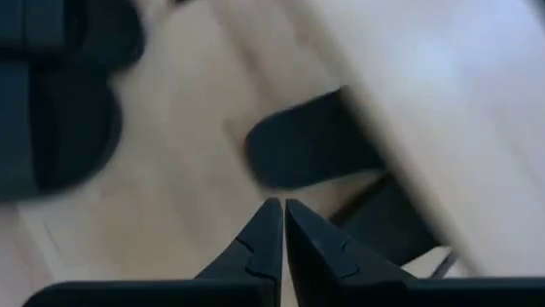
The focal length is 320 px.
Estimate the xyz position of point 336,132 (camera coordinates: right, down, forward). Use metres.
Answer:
(0.064, -0.021, 0.321)

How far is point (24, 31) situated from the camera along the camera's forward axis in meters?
0.209

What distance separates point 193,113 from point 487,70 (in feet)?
0.806

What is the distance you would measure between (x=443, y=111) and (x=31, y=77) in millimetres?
300

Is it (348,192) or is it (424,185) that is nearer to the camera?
(424,185)

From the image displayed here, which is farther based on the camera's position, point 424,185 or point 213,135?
point 213,135

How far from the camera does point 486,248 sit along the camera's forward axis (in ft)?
0.751

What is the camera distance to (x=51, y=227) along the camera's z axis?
23.8cm

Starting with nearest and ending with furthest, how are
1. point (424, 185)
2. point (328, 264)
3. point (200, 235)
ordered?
point (328, 264), point (424, 185), point (200, 235)

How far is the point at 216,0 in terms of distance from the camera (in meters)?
0.324

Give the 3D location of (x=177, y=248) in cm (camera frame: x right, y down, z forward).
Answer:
(-8.2, 8.2, 27.0)

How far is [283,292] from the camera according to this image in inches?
11.61

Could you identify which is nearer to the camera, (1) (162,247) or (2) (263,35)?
(1) (162,247)

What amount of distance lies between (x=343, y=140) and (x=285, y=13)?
0.513 feet

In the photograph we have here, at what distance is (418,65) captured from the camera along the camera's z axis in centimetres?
23.1

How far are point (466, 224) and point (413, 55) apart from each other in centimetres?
12.6

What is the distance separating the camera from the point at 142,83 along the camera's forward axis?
282mm

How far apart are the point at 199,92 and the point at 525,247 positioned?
0.965 feet

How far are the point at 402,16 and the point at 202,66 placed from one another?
17.8 centimetres

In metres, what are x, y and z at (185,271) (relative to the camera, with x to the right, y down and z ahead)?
(-0.075, 0.102, 0.269)

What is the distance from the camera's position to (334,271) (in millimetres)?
60

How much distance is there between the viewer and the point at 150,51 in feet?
0.951

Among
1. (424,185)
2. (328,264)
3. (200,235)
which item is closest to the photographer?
(328,264)
